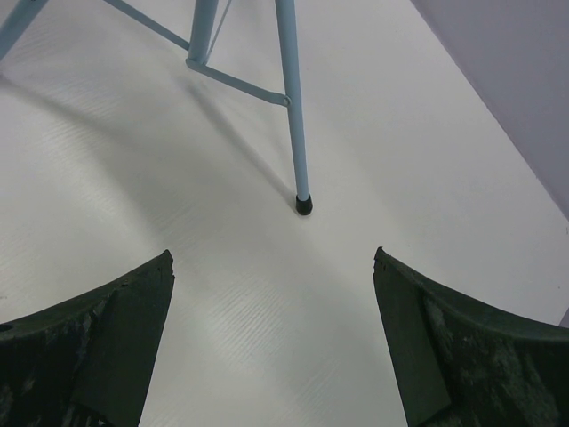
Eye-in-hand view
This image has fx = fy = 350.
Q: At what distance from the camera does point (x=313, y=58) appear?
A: Roughly 0.476 m.
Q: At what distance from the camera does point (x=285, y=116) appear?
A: Roughly 0.442 m.
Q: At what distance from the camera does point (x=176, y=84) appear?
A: Roughly 0.401 m.
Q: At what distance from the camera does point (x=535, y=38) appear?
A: Roughly 0.481 m.
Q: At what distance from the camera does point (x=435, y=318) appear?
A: Roughly 0.088 m.
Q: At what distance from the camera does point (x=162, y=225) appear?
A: Roughly 0.365 m.
